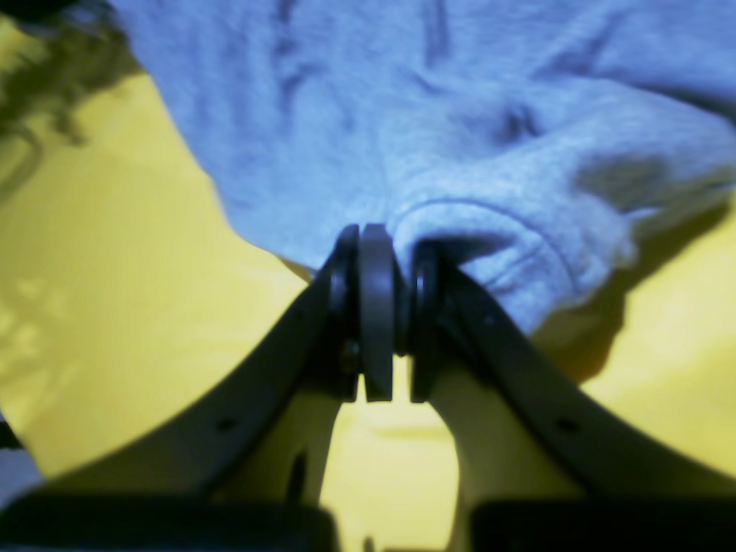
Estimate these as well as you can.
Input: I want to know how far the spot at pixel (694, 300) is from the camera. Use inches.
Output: Around 7.2 in.
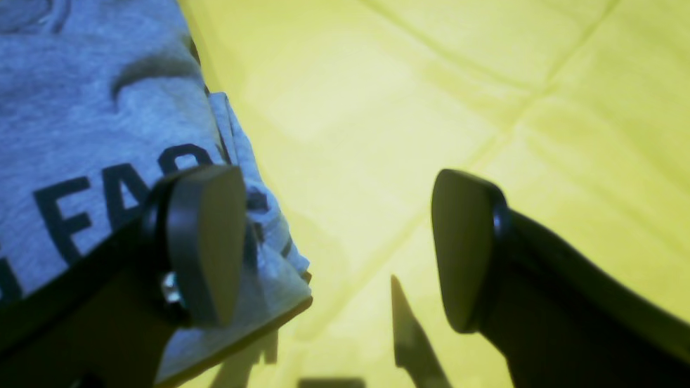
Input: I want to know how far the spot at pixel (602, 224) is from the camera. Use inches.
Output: Around 9.2 in.
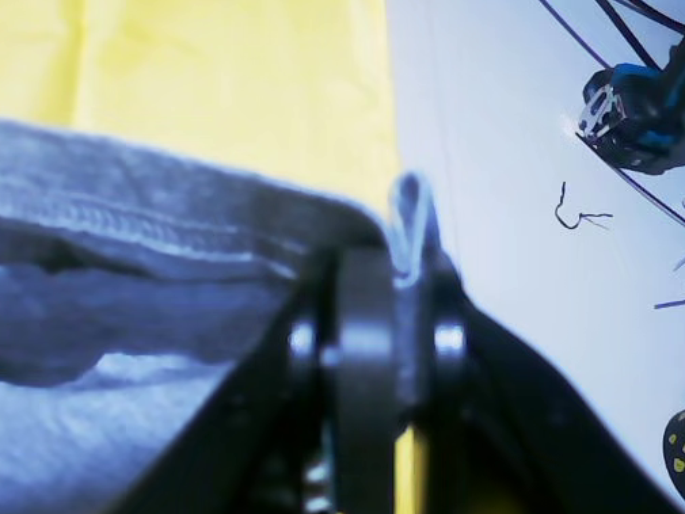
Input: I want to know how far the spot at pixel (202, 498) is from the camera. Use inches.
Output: Around 2.7 in.
